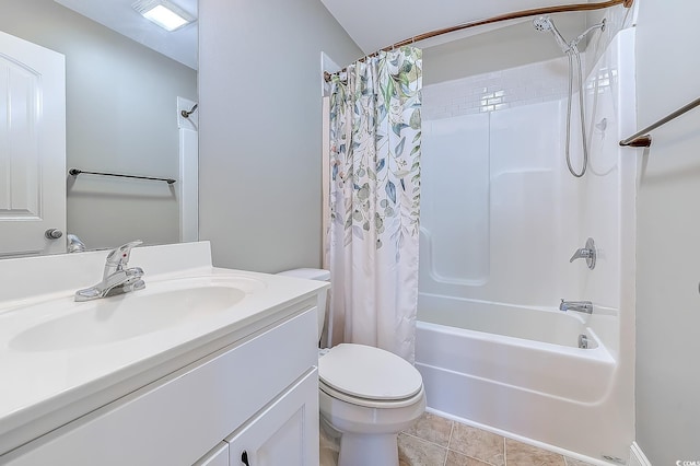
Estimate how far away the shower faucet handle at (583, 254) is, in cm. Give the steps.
Opposite edges: (592, 238), (570, 262)
Real size ≈ 17.4 cm
Apparent size = √((592 - 570)² + (262 - 238)²) = 33 px
Focal length ≈ 290 px
Depth = focal length · real size / apparent size = 290 · 17.4 / 33 = 152.9 cm
